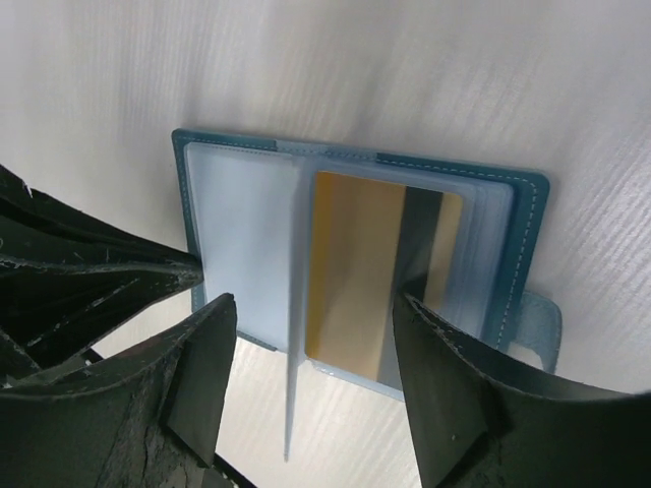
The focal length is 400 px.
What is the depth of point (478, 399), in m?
0.07
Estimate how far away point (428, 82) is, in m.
0.13
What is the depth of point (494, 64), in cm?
12.2
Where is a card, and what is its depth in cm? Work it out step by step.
Location: (382, 234)
Edges: (309, 268), (443, 292)
Span in the image = sqrt((443 - 309)^2 + (292 - 268)^2) = 136 px
True span: about 5.5 cm
Depth = focal length * true span / span in the image = 400 * 5.5 / 136 = 16.2 cm
